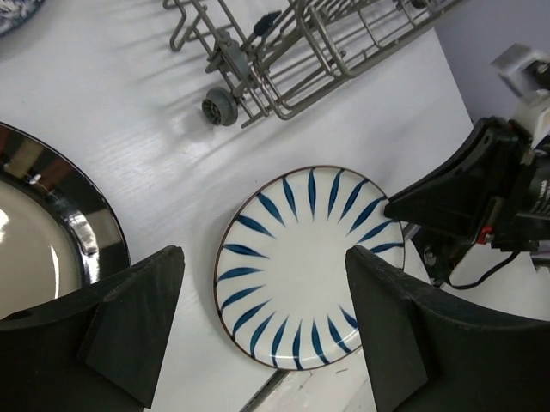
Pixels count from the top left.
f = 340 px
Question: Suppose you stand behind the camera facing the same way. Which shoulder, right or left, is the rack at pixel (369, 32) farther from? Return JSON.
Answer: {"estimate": "left"}

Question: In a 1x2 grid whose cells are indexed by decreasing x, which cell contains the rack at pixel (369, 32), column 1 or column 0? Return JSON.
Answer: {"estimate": "column 0"}

